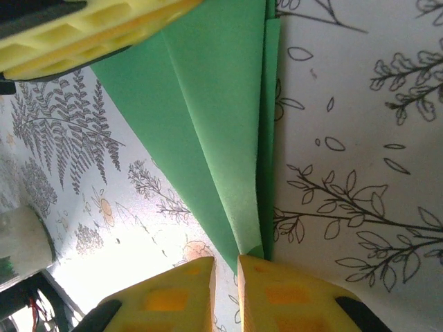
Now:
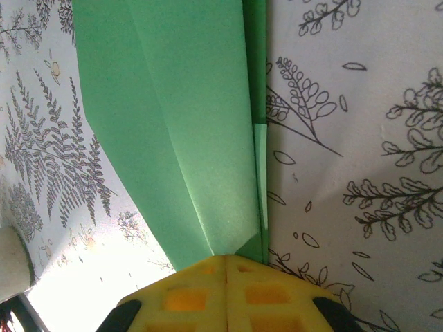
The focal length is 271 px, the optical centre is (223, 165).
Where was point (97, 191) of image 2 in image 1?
[105, 146]
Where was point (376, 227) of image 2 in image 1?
[412, 108]
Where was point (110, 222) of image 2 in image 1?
[121, 177]
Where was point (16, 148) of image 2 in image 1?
[23, 122]
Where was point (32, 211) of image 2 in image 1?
[45, 185]
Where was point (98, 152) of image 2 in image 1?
[102, 103]
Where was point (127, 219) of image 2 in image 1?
[137, 169]
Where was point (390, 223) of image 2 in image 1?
[427, 99]
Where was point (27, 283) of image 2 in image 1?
[49, 259]
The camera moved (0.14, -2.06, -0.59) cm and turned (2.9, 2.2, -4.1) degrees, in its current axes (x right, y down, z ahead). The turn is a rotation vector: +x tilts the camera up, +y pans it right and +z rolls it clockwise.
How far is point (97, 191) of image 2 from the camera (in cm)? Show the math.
In image 1: (105, 146)
Lens distortion: small
Corrected for the turn = (105, 146) rotated by (-2.9, -2.2, 4.1) degrees = (94, 151)
Parallax in y = 151 - 191 = -40 px
Pixels from centre = 151 - 165 = -14 px
Depth = (focal length * move down - pixels from centre * move ahead) / parallax = (271 * (-2.06) - (-14) * (-0.59)) / (-40) = (-558.26 - 8.26) / (-40) = -566.52 / (-40) = 14.2 cm
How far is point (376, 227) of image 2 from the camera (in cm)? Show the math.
In image 1: (412, 108)
Lens distortion: small
Corrected for the turn = (412, 108) rotated by (-2.9, -2.2, 4.1) degrees = (398, 136)
Parallax in y = 136 - 227 = -91 px
Pixels from centre = 136 - 165 = -29 px
Depth = (focal length * move down - pixels from centre * move ahead) / parallax = (271 * (-2.06) - (-29) * (-0.59)) / (-91) = (-558.26 - 17.11) / (-91) = -575.37 / (-91) = 6.3 cm
